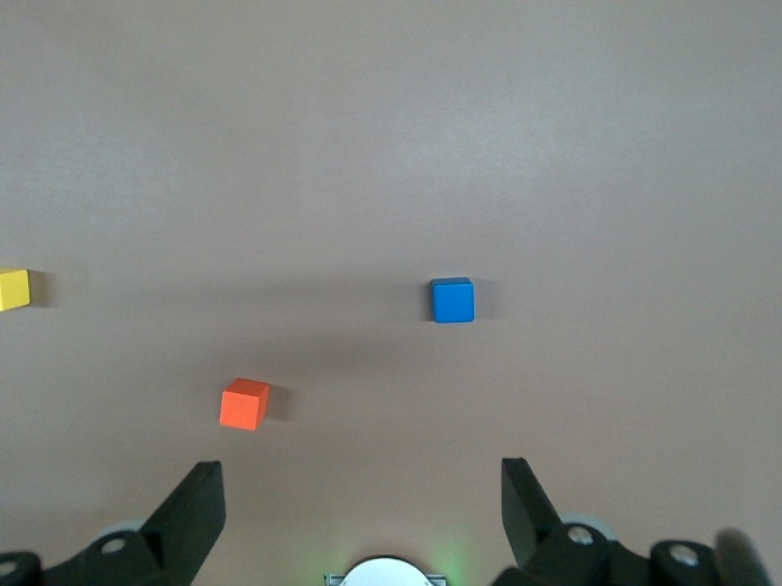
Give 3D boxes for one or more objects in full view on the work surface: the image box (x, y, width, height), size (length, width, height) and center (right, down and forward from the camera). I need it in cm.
blue cube: [431, 277, 44, 47], [5.2, 5.2, 5.1], [7.9, 0.7, 61.1] cm
orange cube: [220, 378, 50, 53], [5.4, 5.2, 5.1], [-19.9, 15.1, 65.3] cm

